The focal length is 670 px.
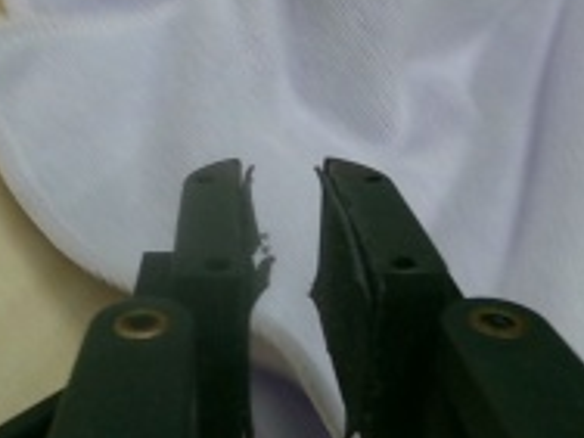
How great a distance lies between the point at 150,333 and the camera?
2.73 inches

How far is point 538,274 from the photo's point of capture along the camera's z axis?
0.174 metres

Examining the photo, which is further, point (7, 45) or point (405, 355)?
point (7, 45)

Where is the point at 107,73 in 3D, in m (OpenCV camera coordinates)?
(-0.048, -0.037, 0.167)

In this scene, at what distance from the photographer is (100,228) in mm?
136

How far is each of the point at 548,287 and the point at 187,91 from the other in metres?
0.101

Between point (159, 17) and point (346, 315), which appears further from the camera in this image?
point (159, 17)

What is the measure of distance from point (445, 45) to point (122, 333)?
0.566 ft

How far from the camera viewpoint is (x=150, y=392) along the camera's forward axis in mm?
61

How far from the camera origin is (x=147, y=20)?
18.6cm

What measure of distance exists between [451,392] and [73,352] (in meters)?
0.090

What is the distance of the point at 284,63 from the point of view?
7.23 inches

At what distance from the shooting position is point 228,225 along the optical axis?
0.086m

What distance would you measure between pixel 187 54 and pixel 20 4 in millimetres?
49

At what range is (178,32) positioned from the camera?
181 millimetres

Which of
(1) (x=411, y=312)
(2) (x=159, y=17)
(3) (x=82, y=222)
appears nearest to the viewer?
(1) (x=411, y=312)

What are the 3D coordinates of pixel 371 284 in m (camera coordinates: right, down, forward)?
(0.009, 0.007, 0.079)

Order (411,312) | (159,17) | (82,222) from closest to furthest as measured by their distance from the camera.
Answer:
(411,312)
(82,222)
(159,17)

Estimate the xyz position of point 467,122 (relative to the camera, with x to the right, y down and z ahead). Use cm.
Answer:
(5.1, -2.9, 20.5)

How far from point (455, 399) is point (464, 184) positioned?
0.127 m

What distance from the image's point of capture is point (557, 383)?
65 mm
